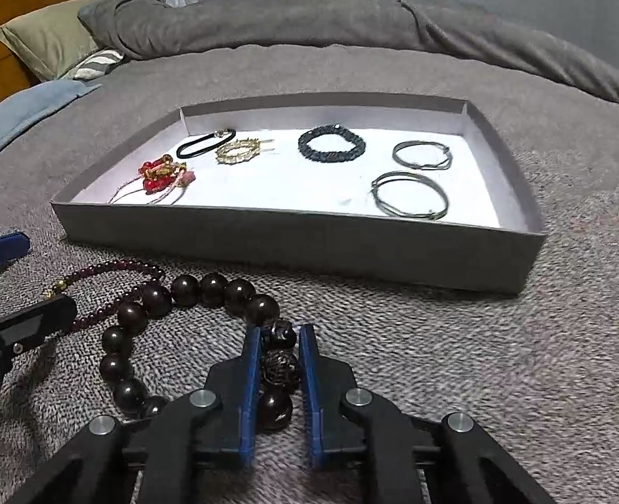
> The spot at pixel (329,214) is it farther from camera than the spot at pixel (321,412)? True or false?
True.
> Who's closer to the camera, the spot at pixel (136,77) or the tray at pixel (296,237)?
The tray at pixel (296,237).
> What's the depth of the spot at pixel (205,180) in this frame? Round it.
Roughly 0.24 m.
> distance from the spot at pixel (205,180) to the tray at pixel (296,237)? Round it.
Roughly 0.14 m.
> Nearer to camera: the spot at pixel (350,31), or the spot at pixel (440,275)?
The spot at pixel (440,275).
> Estimate the distance between the camera and the spot at pixel (389,265). Round it.
Roughly 0.14 m.
